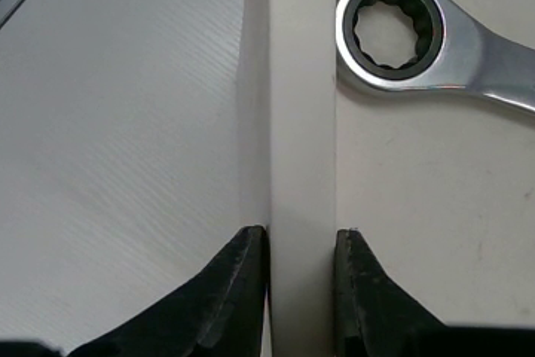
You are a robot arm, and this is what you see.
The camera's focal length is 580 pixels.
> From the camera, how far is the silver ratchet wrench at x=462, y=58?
14.3 centimetres
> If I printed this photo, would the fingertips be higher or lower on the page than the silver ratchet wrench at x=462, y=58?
lower
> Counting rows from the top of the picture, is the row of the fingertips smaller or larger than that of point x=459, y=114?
larger
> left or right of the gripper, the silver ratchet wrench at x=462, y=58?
right
